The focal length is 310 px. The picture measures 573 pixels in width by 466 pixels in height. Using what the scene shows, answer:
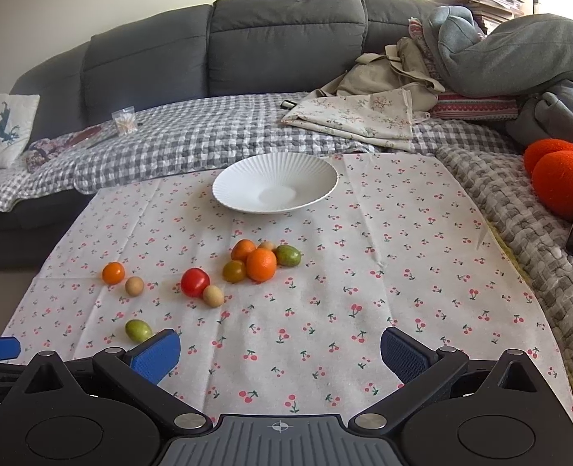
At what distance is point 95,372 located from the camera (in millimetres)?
73

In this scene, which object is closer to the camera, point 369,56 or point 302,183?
point 302,183

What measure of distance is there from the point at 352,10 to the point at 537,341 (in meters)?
1.15

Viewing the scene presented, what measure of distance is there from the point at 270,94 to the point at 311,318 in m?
0.90

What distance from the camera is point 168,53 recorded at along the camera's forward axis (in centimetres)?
99.2

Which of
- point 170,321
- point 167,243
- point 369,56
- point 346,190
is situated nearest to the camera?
point 170,321

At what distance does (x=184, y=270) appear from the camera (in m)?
0.42

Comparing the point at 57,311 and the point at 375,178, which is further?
the point at 375,178

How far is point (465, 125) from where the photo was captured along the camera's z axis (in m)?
0.65

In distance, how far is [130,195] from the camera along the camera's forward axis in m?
0.62

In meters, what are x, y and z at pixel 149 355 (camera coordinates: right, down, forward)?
(-0.049, 0.043, 0.096)

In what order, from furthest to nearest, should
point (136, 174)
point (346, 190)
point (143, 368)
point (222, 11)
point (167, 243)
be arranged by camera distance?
point (222, 11) > point (136, 174) > point (346, 190) > point (167, 243) > point (143, 368)

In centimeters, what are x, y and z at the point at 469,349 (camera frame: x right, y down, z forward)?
(19.5, 11.9, 26.8)

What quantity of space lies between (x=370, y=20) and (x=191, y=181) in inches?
36.24

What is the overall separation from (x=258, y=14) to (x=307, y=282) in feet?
3.48

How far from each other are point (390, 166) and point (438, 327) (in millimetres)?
374

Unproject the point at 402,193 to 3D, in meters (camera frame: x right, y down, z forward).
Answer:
(0.205, -0.072, 0.519)

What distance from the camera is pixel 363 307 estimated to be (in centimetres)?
33.8

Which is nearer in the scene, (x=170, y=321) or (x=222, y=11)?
(x=170, y=321)

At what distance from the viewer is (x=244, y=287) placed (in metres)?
0.38

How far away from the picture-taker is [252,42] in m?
0.97

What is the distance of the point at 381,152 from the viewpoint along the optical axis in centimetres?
61.2

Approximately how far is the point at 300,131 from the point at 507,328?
561 mm
